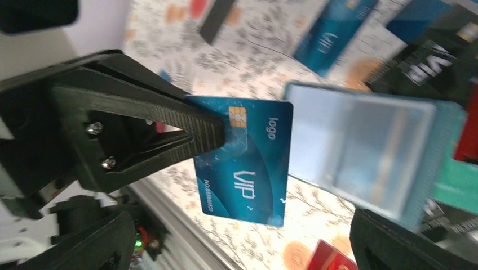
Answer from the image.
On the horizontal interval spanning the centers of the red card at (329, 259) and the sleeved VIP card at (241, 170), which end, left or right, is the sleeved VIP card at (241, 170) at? left
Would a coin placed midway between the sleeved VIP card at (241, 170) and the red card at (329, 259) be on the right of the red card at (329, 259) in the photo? no
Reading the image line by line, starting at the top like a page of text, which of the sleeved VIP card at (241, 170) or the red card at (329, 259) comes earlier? the sleeved VIP card
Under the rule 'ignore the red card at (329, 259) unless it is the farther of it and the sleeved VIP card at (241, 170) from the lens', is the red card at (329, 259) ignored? no
